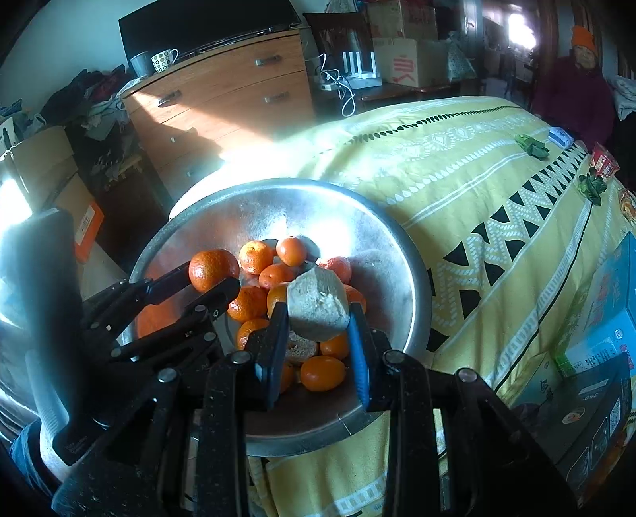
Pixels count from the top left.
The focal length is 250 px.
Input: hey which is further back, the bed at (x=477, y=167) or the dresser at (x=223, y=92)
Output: The more distant is the dresser.
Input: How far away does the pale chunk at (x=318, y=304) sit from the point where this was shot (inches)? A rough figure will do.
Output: 4 inches or so.
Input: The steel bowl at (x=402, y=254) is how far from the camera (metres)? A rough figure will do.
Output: It's roughly 0.22 metres from the lens.
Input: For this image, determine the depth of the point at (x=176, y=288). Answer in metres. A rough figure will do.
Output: Depth: 0.17 metres.
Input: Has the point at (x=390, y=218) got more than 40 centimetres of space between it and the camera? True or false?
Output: false
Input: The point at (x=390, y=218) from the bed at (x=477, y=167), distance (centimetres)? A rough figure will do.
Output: About 31 centimetres, straight-line.
